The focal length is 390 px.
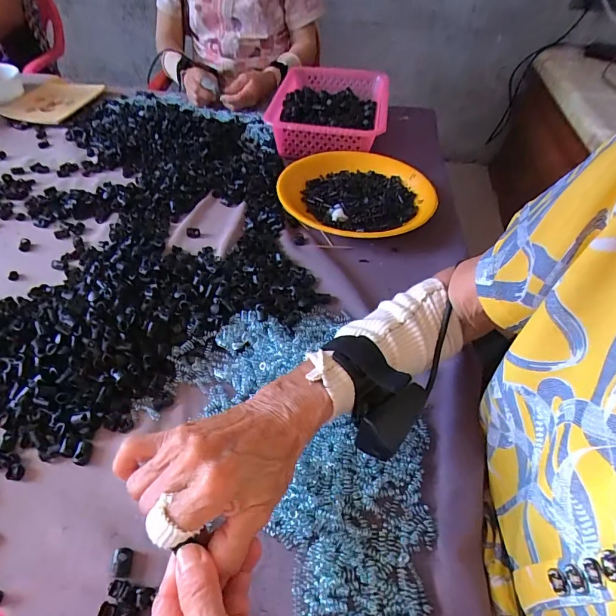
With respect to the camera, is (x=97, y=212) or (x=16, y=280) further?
(x=97, y=212)

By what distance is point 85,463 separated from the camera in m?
0.349

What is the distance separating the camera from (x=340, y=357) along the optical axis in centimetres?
30.3

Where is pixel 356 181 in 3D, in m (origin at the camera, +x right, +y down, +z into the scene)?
(0.081, -0.213, 0.673)

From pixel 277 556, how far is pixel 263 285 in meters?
0.295

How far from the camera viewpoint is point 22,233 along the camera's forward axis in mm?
576

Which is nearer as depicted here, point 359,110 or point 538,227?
point 538,227

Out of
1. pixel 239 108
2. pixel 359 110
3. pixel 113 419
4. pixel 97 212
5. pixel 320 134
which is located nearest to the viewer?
pixel 113 419

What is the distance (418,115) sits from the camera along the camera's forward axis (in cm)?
93.0

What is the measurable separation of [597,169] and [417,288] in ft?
0.506

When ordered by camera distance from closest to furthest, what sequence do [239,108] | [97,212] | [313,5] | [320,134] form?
1. [97,212]
2. [320,134]
3. [239,108]
4. [313,5]

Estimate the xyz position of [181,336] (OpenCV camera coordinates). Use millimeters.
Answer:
(-143, 32, 433)

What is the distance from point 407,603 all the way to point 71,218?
65.2cm

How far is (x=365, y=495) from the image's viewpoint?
33.9cm

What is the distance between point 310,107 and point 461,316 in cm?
61.1

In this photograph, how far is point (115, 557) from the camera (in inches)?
11.57

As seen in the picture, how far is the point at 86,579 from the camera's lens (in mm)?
292

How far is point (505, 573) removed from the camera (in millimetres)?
295

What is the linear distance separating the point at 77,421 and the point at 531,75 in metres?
1.815

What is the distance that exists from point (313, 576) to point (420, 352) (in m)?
0.200

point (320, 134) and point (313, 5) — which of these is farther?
point (313, 5)

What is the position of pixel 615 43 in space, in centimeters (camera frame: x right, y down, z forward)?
(100.2, -86.1, 134.6)

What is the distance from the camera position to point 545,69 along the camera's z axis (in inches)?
54.26
